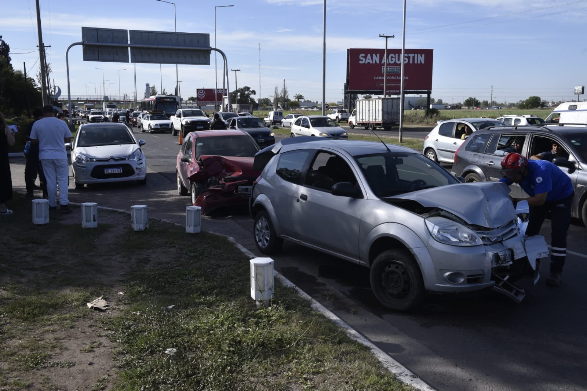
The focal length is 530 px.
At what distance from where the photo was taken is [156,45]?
34844mm

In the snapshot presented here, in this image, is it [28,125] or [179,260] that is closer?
[179,260]

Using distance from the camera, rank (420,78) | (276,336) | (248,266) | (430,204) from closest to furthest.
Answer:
1. (276,336)
2. (430,204)
3. (248,266)
4. (420,78)

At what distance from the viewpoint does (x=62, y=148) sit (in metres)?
9.48

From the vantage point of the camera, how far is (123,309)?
16.8 feet

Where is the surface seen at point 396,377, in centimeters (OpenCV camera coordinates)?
(75, 132, 384)

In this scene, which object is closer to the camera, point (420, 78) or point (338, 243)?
point (338, 243)

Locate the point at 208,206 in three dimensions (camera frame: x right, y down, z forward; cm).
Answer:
(-160, 20, 1002)

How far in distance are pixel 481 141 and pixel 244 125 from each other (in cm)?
1971

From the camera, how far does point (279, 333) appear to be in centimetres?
442

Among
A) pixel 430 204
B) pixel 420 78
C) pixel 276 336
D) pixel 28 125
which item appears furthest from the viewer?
pixel 420 78

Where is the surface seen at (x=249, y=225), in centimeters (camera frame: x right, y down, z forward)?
(-80, 55, 954)

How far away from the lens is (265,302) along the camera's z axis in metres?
5.05

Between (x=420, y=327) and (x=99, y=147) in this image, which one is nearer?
(x=420, y=327)

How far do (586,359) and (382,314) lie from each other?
180 centimetres

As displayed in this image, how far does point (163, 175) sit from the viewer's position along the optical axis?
1702 centimetres

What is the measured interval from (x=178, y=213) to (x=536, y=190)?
6960mm

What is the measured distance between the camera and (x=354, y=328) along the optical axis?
4906 mm

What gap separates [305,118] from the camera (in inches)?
1243

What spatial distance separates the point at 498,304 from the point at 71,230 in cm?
650

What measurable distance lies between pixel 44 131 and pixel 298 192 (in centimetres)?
525

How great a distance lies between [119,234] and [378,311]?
189 inches

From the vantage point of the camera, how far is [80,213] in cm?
1014
